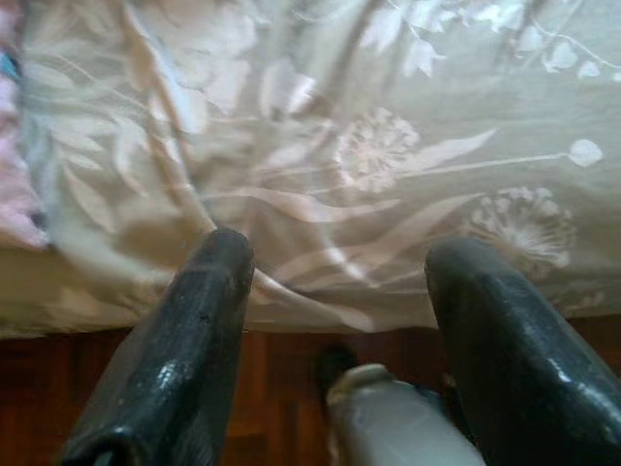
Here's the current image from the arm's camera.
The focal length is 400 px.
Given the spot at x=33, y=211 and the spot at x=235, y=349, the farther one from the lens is the spot at x=33, y=211.
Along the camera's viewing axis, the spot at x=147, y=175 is 25.6 cm out.
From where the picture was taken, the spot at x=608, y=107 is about 27.8 cm away.
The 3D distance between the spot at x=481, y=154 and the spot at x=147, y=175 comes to 22.6 cm.
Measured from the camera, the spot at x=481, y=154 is 27.0 cm away.
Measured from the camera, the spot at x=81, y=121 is 26.3 cm away.
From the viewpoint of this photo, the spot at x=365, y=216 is 26.7 cm away.
